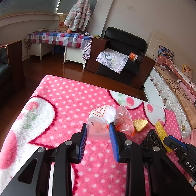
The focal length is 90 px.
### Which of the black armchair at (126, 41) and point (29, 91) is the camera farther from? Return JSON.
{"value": "black armchair at (126, 41)"}

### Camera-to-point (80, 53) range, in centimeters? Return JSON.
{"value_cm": 129.5}

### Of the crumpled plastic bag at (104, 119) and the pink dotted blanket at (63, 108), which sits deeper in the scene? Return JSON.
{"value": "pink dotted blanket"}

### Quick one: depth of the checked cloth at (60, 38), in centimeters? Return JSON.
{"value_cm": 112.1}

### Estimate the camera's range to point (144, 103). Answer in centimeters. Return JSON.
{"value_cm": 29.4}

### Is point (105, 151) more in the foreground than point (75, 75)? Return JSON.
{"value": true}

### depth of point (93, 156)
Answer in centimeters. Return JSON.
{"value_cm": 14.8}

